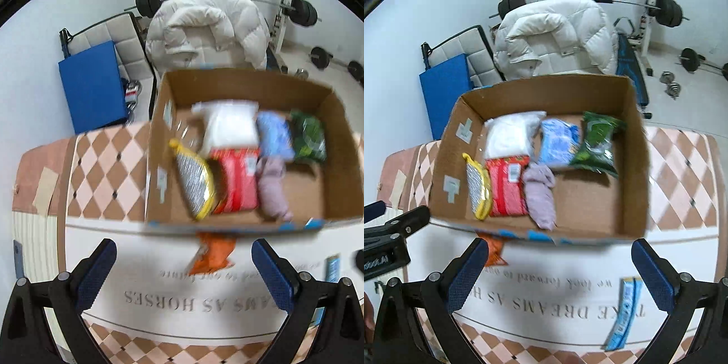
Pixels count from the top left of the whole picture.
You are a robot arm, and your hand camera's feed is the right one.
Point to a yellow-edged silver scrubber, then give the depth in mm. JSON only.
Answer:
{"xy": [476, 185], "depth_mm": 311}

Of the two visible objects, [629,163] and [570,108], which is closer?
[629,163]

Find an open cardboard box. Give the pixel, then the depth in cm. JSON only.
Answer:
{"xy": [633, 179], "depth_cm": 23.1}

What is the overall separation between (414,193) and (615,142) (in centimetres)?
55.6

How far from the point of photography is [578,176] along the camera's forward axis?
304mm

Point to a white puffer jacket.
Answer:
(552, 36)

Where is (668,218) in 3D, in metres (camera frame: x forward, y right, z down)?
(0.254, 0.224, 0.066)

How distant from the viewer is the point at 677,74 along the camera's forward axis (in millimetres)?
1086

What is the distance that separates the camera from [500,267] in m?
0.301

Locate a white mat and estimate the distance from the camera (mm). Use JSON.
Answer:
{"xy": [561, 294], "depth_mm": 264}

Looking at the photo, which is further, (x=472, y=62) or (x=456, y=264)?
(x=472, y=62)

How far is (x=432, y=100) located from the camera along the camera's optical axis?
717 mm

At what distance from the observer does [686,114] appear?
3.199 feet

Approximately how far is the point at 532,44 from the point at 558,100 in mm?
580

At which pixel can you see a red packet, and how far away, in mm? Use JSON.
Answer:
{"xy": [506, 185], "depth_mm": 284}

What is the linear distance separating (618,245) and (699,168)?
9.67 inches

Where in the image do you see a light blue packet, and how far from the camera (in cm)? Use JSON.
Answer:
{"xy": [558, 143], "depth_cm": 29.2}

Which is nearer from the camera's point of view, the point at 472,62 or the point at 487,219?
the point at 487,219

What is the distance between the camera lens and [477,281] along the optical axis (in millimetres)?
303

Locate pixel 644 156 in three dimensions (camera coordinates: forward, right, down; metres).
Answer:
(0.193, 0.125, -0.034)

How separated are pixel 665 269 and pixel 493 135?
0.313m

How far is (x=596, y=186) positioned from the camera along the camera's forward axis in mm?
293

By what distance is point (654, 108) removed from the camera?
1047 mm
